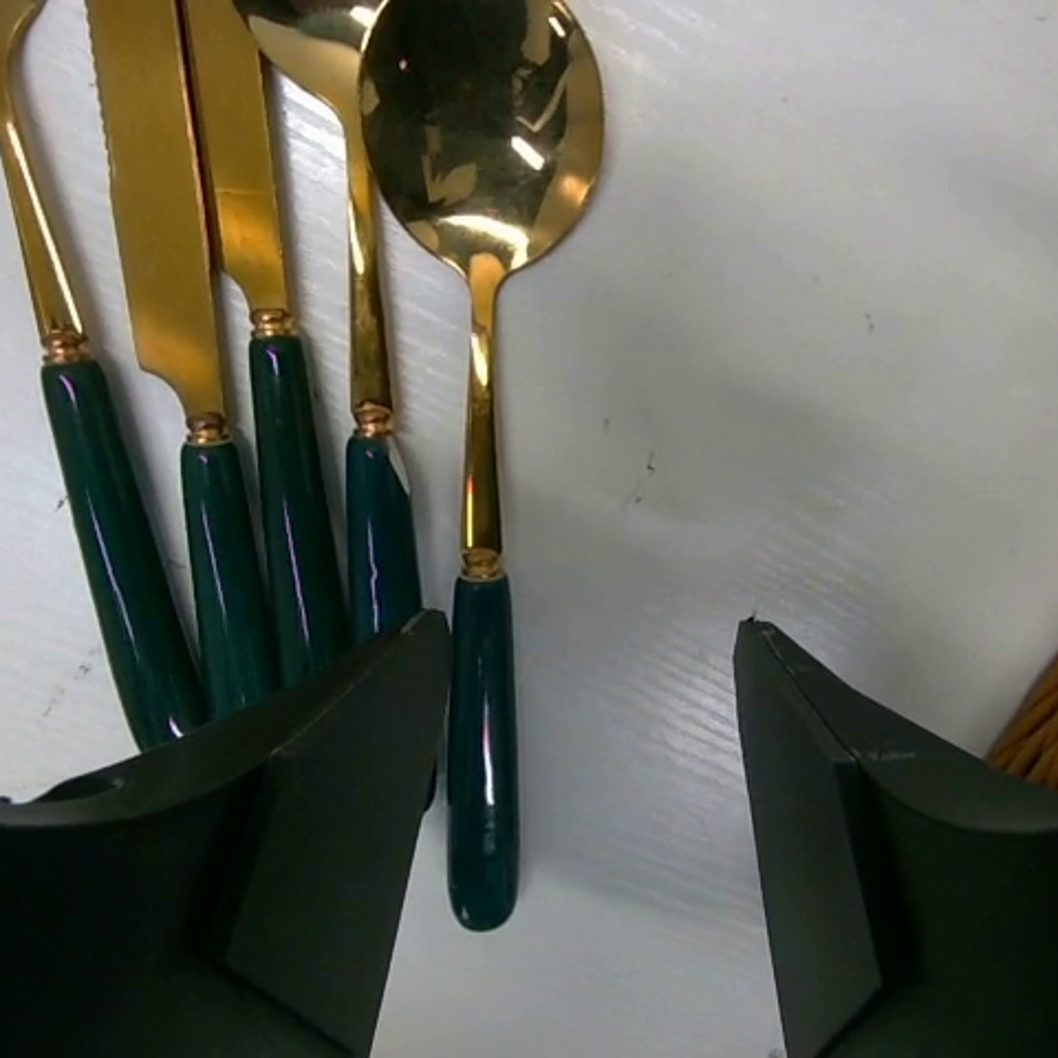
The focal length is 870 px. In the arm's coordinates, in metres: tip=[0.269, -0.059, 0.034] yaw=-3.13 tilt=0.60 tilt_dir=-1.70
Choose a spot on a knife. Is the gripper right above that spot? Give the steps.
Knife: at (137, 38)
Going straight down, the gripper lands at: (577, 580)
Error right in the picture ≈ -0.071 m
Error up in the picture ≈ 0.096 m
Picture right, in the arm's axes = (cos(yaw), sin(yaw)) = (cos(-3.13), sin(-3.13)) = (-1.000, -0.012)
Picture up, in the arm's axes = (-sin(yaw), cos(yaw)) = (0.012, -1.000)
Move = error right · picture right + error up · picture up = -0.071 · (-1.000, -0.012) + 0.096 · (0.012, -1.000) = (0.072, -0.095) m
New position = tip + move = (0.269, -0.059) + (0.072, -0.095) = (0.341, -0.154) m
Distance to move = √(0.072² + (-0.095)²) = 0.119 m
Lined up (within 0.02 m)? 0.119 ≥ 0.02, so no
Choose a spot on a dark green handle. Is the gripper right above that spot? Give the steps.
Dark green handle: at (146, 651)
Going straight down, the gripper lands at: (577, 580)
Error right in the picture ≈ -0.082 m
Error up in the picture ≈ -0.010 m
Picture right, in the arm's axes = (cos(yaw), sin(yaw)) = (cos(-3.13), sin(-3.13)) = (-1.000, -0.012)
Picture up, in the arm's axes = (-sin(yaw), cos(yaw)) = (0.012, -1.000)
Move = error right · picture right + error up · picture up = -0.082 · (-1.000, -0.012) + (-0.010) · (0.012, -1.000) = (0.082, 0.011) m
New position = tip + move = (0.269, -0.059) + (0.082, 0.011) = (0.351, -0.048) m
Distance to move = √(0.082² + 0.011²) = 0.083 m
Lined up (within 0.02 m)? 0.083 ≥ 0.02, so no
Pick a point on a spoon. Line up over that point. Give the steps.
Spoon: at (479, 89)
Going straight down, the gripper lands at: (577, 580)
Error right in the picture ≈ -0.016 m
Error up in the picture ≈ 0.089 m
Picture right, in the arm's axes = (cos(yaw), sin(yaw)) = (cos(-3.13), sin(-3.13)) = (-1.000, -0.012)
Picture up, in the arm's axes = (-sin(yaw), cos(yaw)) = (0.012, -1.000)
Move = error right · picture right + error up · picture up = -0.016 · (-1.000, -0.012) + 0.089 · (0.012, -1.000) = (0.017, -0.089) m
New position = tip + move = (0.269, -0.059) + (0.017, -0.089) = (0.286, -0.148) m
Distance to move = √(0.017² + (-0.089)²) = 0.091 m
Lined up already (within 0.02 m)? 0.091 ≥ 0.02, so no
